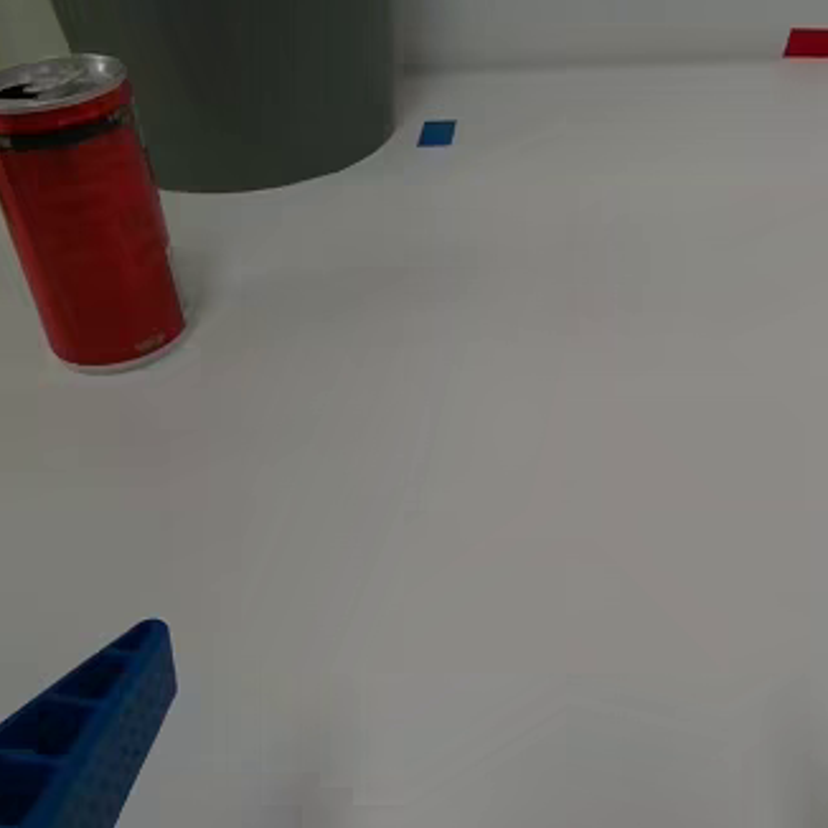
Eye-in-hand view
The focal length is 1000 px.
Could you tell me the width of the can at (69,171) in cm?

4.9 cm

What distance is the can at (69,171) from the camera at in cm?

Maybe 32.3 cm.

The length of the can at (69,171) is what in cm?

Estimated 11.2 cm.

